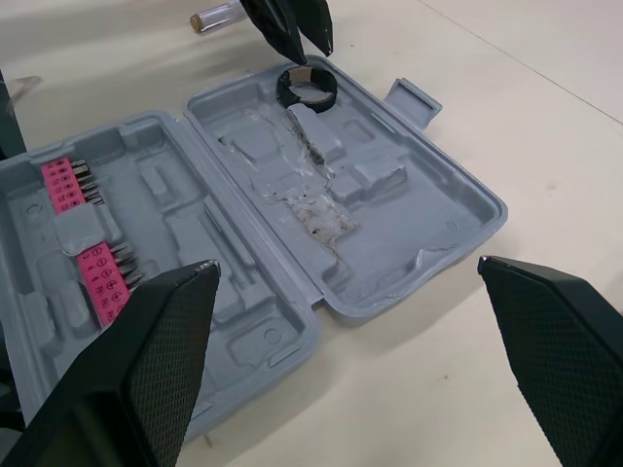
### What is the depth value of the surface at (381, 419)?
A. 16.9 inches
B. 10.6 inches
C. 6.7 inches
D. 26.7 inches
C. 6.7 inches

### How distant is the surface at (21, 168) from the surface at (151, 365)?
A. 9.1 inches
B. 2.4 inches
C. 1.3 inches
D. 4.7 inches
A. 9.1 inches

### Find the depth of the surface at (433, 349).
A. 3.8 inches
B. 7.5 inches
B. 7.5 inches

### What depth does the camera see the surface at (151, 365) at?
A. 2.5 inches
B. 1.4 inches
A. 2.5 inches

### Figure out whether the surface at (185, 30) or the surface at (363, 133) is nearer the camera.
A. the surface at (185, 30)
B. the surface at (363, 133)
B. the surface at (363, 133)

